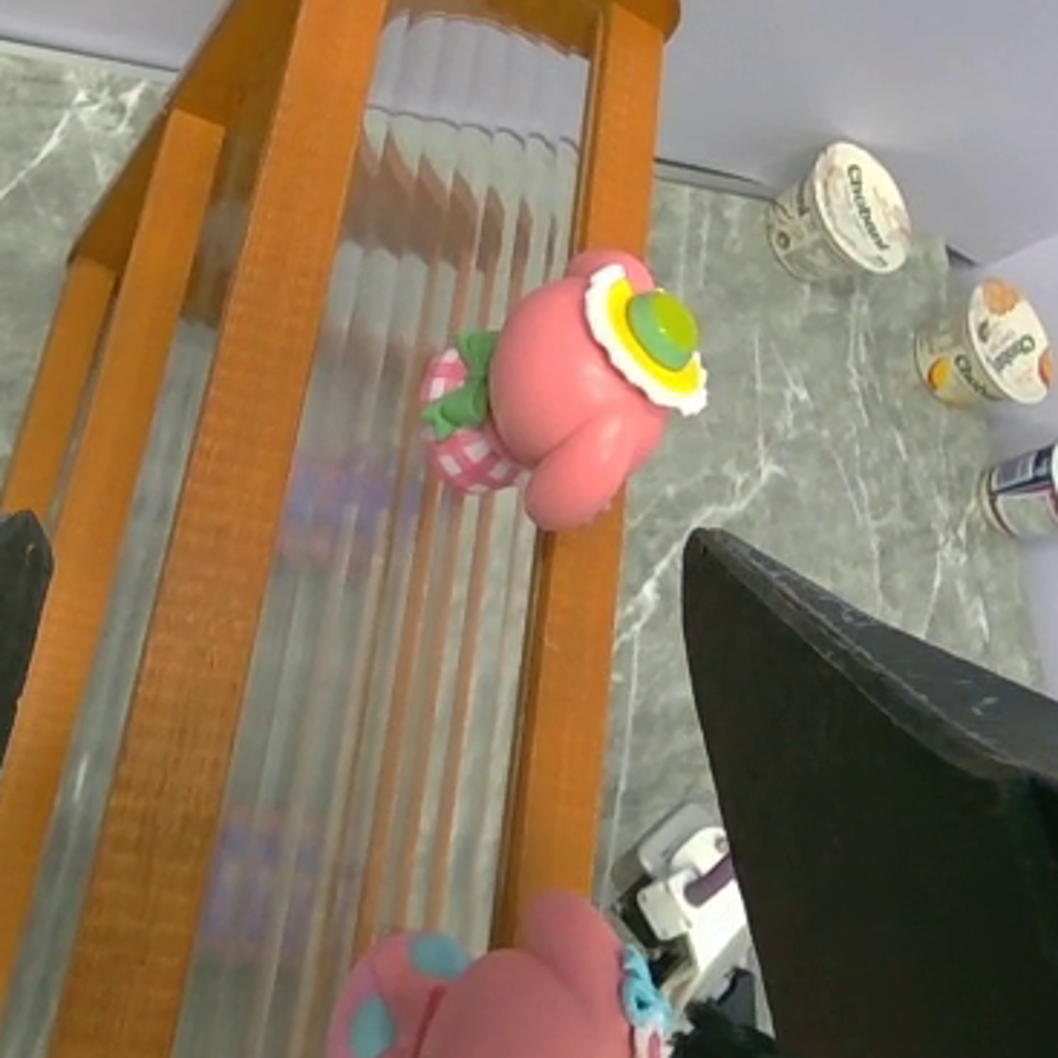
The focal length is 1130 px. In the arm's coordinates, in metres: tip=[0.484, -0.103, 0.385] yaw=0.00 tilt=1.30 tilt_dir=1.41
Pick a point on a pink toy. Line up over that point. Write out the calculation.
Pink toy: at (563, 396)
Spot straight below the gripper: (173, 631)
Gap right in the picture ≈ 0.057 m
Gap up in the picture ≈ 0.043 m
Picture right, in the arm's axes = (cos(yaw), sin(yaw)) = (cos(0.00), sin(0.00)) = (1.000, 0.000)
Picture up, in the arm's axes = (-sin(yaw), cos(yaw)) = (0.000, 1.000)
Move = gap right × picture right + gap up × picture up = 0.057 × (1.000, 0.000) + 0.043 × (0.000, 1.000) = (0.057, 0.043) m
New position = tip + move = (0.484, -0.103) + (0.057, 0.043) = (0.541, -0.060) m
Distance to move = √(0.057² + 0.043²) = 0.071 m
Lined up to begin with (within 0.02 m)? 0.071 ≥ 0.02, so no
